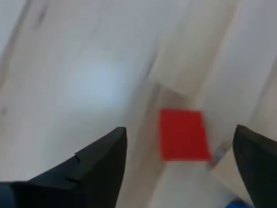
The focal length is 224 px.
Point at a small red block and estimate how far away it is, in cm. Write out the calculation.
Position in the image: (182, 135)
Opposite edges: (185, 109), (185, 160)
Span in pixels = 160 - 109 = 51 px
Physical span ≈ 3.5 cm
Distance from the camera = focal length × physical span / span in pixels = 224 × 3.5 / 51 = 15.4 cm
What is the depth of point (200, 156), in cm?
14.9
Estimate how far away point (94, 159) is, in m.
0.071
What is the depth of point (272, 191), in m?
0.074
